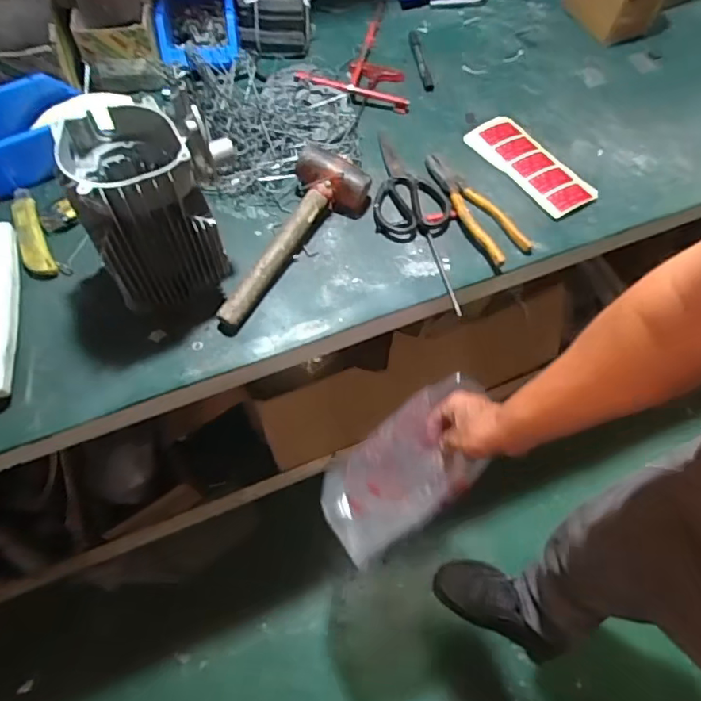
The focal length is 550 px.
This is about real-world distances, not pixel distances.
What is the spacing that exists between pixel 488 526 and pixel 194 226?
960 millimetres

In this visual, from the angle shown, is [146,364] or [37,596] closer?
[146,364]

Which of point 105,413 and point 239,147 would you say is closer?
point 105,413

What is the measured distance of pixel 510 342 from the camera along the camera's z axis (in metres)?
1.205

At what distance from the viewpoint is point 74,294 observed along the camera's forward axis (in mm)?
677

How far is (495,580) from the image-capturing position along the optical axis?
113.4cm

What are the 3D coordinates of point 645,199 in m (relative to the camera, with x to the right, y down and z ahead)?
(0.418, -0.214, 0.779)

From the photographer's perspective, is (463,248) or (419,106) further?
(419,106)

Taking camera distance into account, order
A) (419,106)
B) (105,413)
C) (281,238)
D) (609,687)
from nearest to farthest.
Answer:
(105,413) < (281,238) < (419,106) < (609,687)

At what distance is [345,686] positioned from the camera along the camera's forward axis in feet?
3.591

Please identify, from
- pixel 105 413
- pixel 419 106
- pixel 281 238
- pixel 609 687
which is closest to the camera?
pixel 105 413

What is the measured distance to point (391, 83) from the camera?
2.864ft

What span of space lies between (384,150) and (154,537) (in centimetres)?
86.8

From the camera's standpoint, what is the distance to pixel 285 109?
0.806 m

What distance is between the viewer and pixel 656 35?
0.957 meters

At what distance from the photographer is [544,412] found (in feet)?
1.688

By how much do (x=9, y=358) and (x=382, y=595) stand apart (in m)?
0.896

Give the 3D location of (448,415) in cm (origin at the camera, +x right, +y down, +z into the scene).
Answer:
(11.7, 7.7, 65.7)

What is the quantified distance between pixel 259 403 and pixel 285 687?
22.41 inches

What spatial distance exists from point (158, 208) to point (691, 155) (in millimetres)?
770

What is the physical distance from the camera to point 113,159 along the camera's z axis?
22.39 inches

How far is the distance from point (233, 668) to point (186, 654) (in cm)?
10.1

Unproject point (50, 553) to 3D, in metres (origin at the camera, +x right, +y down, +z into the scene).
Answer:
(-0.570, 0.386, 1.043)
